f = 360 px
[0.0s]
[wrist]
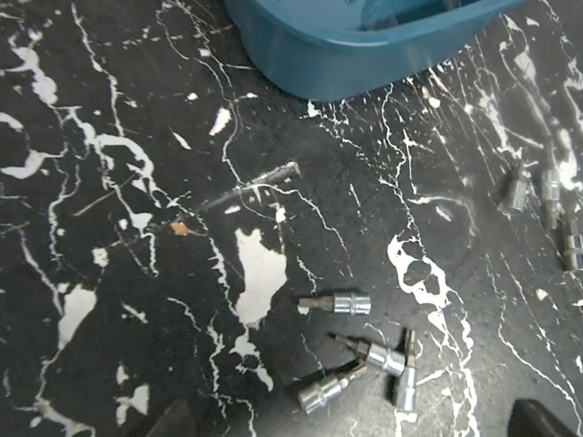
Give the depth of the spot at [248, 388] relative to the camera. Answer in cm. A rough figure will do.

About 16 cm

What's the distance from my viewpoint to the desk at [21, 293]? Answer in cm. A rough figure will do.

About 16 cm

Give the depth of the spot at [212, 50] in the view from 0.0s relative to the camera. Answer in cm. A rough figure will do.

About 19 cm

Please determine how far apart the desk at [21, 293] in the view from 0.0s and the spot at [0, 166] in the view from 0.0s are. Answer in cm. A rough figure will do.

About 5 cm

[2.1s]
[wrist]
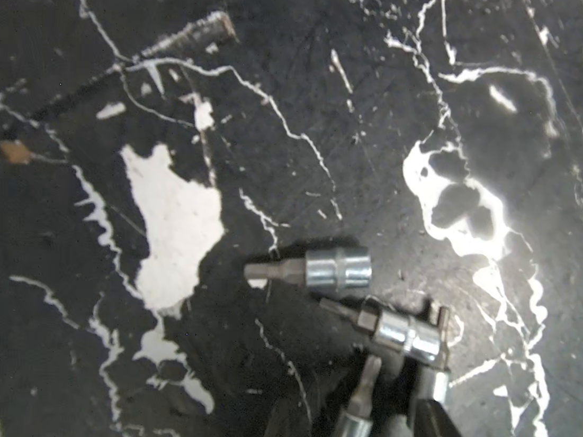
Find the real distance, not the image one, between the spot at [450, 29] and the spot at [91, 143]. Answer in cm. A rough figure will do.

About 10 cm

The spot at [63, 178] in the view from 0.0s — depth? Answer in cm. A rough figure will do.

About 17 cm

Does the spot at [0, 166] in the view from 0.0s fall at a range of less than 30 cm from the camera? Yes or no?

Yes

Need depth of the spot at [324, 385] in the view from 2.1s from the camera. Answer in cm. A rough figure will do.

About 10 cm

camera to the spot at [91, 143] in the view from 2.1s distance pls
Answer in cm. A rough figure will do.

About 10 cm

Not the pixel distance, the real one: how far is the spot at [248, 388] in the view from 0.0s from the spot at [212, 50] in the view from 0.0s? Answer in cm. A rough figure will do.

About 16 cm

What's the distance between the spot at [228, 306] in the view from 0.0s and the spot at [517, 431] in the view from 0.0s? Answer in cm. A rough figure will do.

About 12 cm

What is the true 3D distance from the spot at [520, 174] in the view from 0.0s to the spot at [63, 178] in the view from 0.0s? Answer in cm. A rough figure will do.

About 23 cm

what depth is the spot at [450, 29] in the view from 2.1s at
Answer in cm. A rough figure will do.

About 10 cm

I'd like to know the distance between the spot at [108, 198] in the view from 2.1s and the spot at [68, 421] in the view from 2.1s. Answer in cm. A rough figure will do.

About 5 cm

